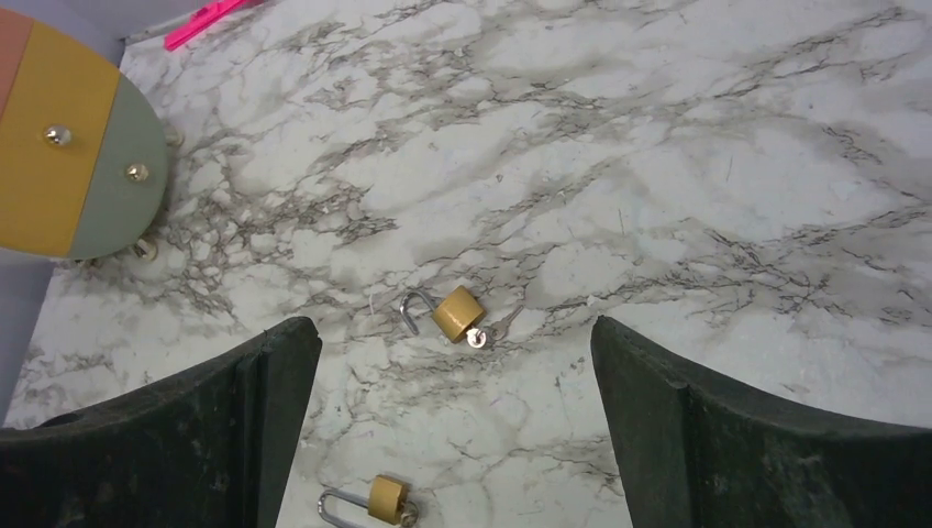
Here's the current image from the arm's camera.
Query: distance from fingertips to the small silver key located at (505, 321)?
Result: roughly 231mm
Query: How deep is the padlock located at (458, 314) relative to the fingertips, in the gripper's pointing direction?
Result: roughly 134mm
